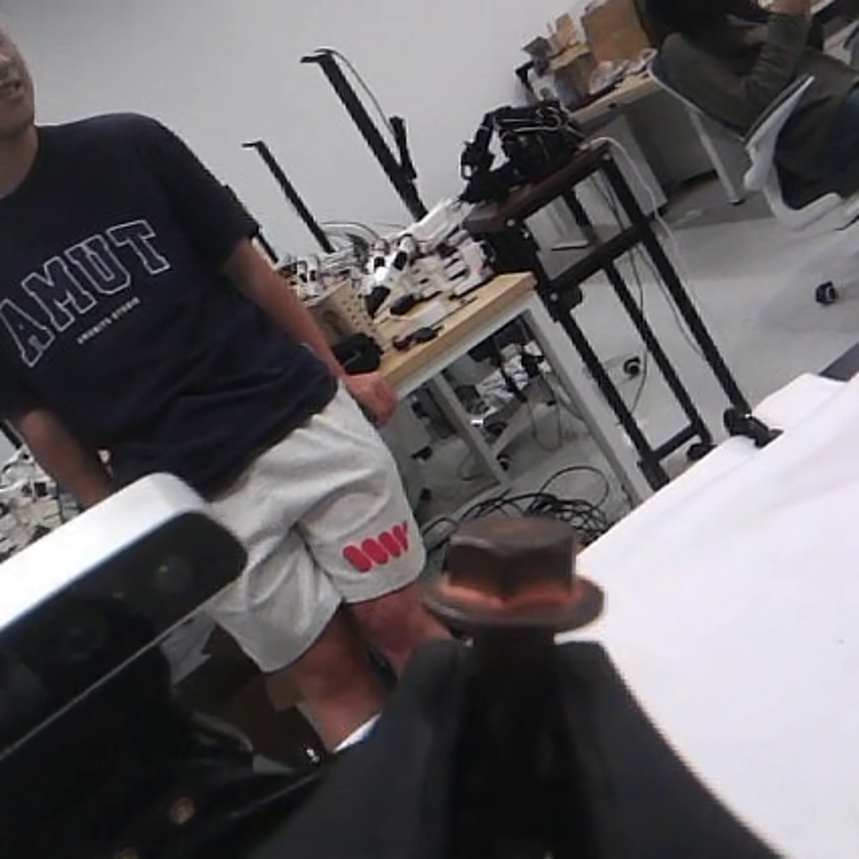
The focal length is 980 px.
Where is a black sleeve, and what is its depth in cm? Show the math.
Pixel: (217, 223)
Edges: (168, 197), (207, 168)
Apparent size = sqrt((207 - 168)**2 + (197 - 168)**2) = 49 px
Actual size ~ 7.8 cm
Depth = focal length * actual size / apparent size = 980 * 7.8 / 49 = 156.0 cm
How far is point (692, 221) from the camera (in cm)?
465.0
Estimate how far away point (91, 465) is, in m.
1.456
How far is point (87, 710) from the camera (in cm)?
19.4
